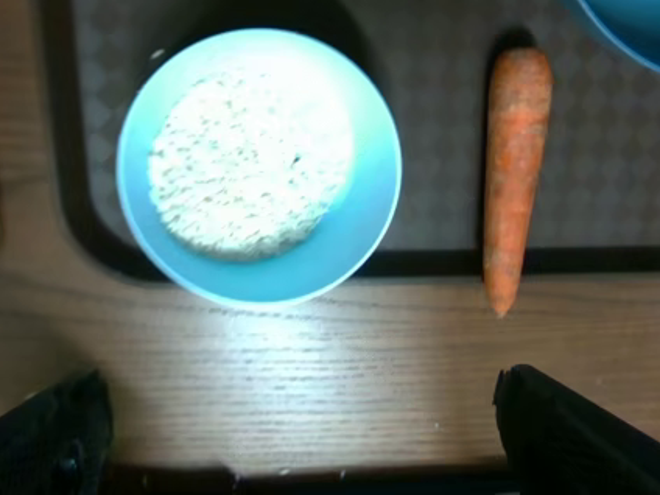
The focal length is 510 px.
Q1. How does the arm need to move the fingertips, in the gripper frame, to reach the carrot at (x=522, y=73)?
A1. 10.3 cm right, 2.9 cm up, 16.7 cm forward

Q2. To center the gripper on the black tray at (x=654, y=190), go left or right?
A2. Right

Q3. Figure out the distance from the fingertips to the small light-blue bowl at (x=284, y=279).
A3. 14.7 cm

